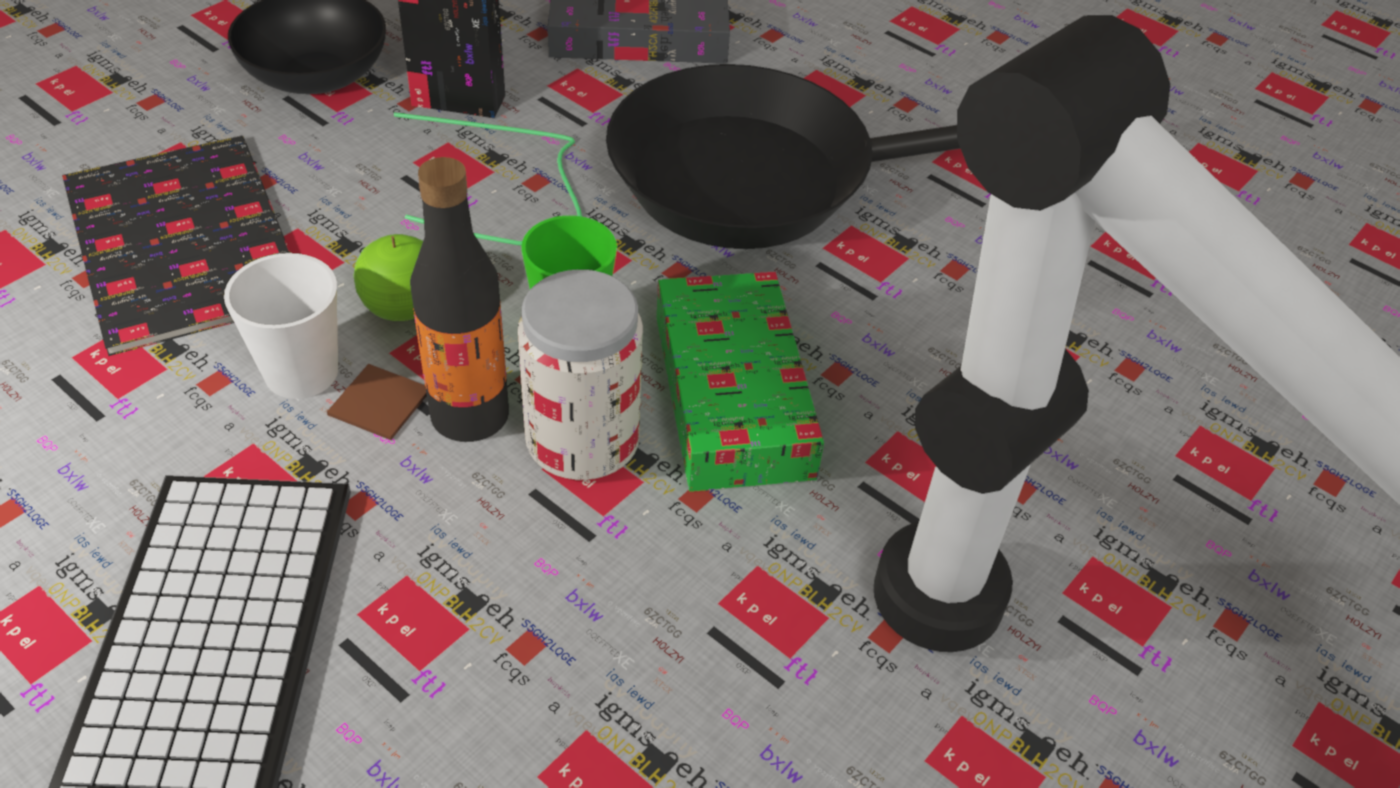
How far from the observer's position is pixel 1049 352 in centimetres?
70.0

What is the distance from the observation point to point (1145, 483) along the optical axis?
98.9cm

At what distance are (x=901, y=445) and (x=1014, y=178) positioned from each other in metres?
0.410

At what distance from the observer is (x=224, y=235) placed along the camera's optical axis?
1106 millimetres

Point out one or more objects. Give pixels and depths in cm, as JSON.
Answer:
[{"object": "bowl", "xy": [307, 42], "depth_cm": 130.7}, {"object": "pan", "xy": [747, 153], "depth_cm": 122.9}]

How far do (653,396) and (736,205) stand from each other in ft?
0.793

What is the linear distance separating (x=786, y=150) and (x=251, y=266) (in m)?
0.511

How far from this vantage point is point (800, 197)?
46.83 inches

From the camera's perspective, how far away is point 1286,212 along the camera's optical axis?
1.219 meters

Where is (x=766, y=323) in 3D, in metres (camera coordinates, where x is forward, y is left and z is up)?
(1.019, -0.052, 0.055)

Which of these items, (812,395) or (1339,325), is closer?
(1339,325)

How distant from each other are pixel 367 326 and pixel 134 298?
187 millimetres

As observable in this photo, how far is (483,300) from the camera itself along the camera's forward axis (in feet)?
2.906

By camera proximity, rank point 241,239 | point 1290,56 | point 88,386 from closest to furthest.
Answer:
point 88,386 < point 241,239 < point 1290,56

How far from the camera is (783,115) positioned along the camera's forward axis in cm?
125.8

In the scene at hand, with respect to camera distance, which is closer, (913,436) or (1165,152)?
(1165,152)

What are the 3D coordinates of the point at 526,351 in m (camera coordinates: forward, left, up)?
(0.882, 0.117, 0.029)

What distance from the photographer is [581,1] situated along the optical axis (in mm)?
1329
